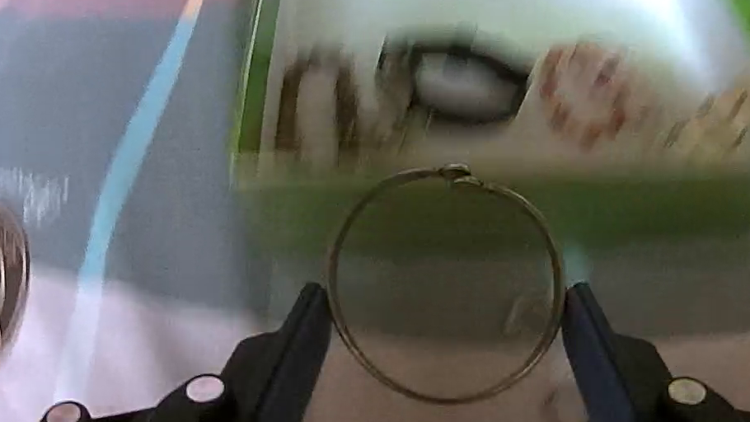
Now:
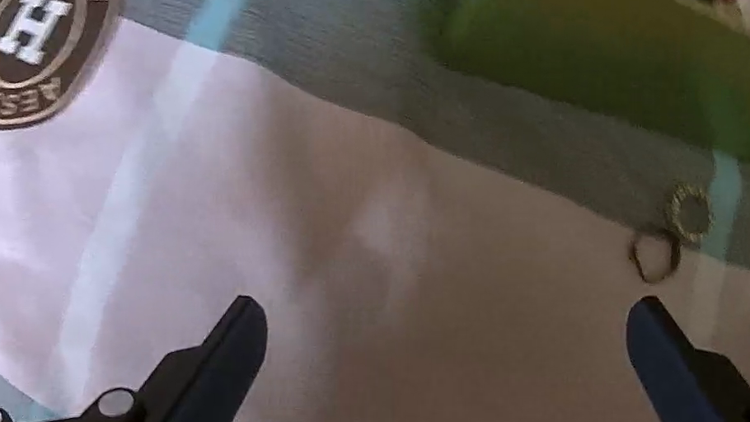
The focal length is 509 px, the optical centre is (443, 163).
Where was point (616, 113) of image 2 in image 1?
[438, 248]
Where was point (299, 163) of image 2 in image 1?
[180, 361]
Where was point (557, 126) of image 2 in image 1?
[385, 277]
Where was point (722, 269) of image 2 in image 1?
hidden
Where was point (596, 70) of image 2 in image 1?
[389, 226]
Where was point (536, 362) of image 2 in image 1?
out of view
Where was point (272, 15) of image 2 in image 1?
[137, 243]
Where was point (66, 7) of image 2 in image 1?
out of view
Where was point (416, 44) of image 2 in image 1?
[250, 240]
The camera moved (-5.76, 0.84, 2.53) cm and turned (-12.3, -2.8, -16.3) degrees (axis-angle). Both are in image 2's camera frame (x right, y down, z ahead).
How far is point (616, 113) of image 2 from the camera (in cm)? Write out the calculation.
Same point in image 1: (438, 248)
Lens distortion: too large to triangulate
Estimated depth: about 17.5 cm
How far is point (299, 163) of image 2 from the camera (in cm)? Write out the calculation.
Same point in image 1: (180, 361)
Lens distortion: too large to triangulate
Estimated depth: about 14.8 cm
